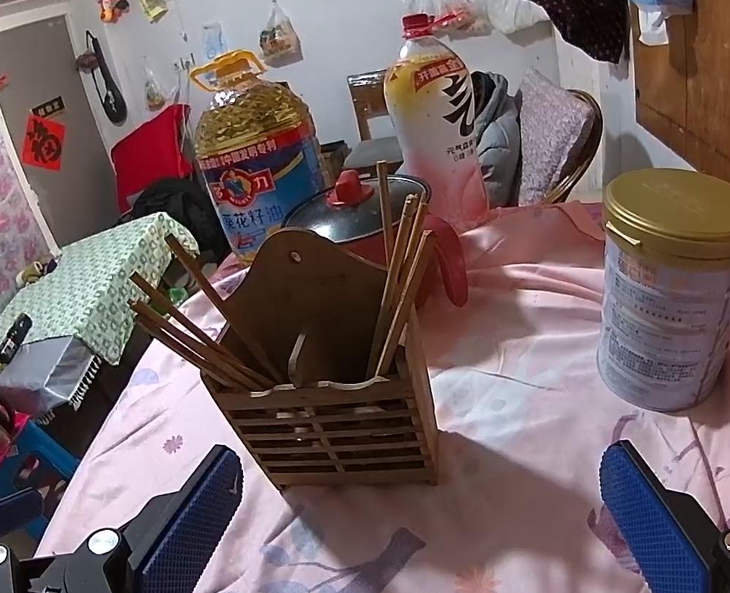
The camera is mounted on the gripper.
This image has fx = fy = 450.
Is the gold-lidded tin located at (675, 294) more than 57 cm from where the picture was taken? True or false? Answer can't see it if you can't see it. false
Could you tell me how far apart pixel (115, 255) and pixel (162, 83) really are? 147.1 cm
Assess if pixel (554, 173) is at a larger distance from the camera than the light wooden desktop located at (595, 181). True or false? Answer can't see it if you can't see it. can't see it
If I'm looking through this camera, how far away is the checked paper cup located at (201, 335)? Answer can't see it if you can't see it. can't see it
